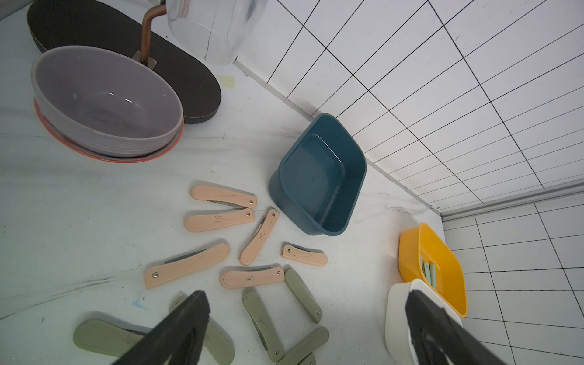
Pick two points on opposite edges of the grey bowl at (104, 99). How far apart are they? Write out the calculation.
Actual size ≈ 10.8 cm
Edges: (81, 145), (126, 56)
Size in pixels = √((126 − 81)² + (145 − 56)²) = 100 px
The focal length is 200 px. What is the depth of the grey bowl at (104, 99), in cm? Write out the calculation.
Distance from the camera = focal length × actual size / size in pixels = 200 × 10.8 / 100 = 21.6 cm
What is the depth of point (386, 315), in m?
0.45
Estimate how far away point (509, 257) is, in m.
0.68
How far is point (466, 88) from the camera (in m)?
0.44
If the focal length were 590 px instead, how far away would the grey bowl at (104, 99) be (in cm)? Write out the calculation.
Distance from the camera = focal length × actual size / size in pixels = 590 × 10.8 / 100 = 63.7 cm
